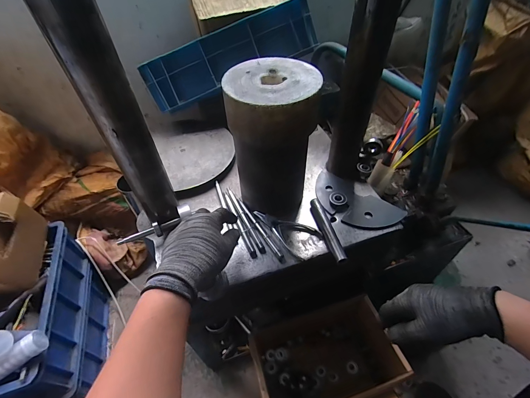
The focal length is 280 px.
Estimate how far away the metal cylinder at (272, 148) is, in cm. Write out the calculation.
Edge pixels: (277, 57), (258, 211)
True size ≈ 27.9 cm
Size in the image = √((277 - 258)² + (211 - 57)²) = 155 px
Depth = focal length · true size / size in the image = 280 · 27.9 / 155 = 50.4 cm
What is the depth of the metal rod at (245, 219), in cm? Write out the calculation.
Edge pixels: (227, 188), (265, 253)
True size ≈ 14.6 cm
Size in the image = √((265 - 227)² + (253 - 188)²) = 75 px
Depth = focal length · true size / size in the image = 280 · 14.6 / 75 = 54.5 cm
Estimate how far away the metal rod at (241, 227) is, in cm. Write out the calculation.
Edge pixels: (226, 193), (254, 258)
True size ≈ 13.8 cm
Size in the image = √((254 - 226)² + (258 - 193)²) = 71 px
Depth = focal length · true size / size in the image = 280 · 13.8 / 71 = 54.4 cm
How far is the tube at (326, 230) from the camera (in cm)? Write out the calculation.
Edge pixels: (312, 199), (342, 262)
True size ≈ 13.0 cm
Size in the image = √((342 - 312)² + (262 - 199)²) = 70 px
Depth = focal length · true size / size in the image = 280 · 13.0 / 70 = 52.0 cm
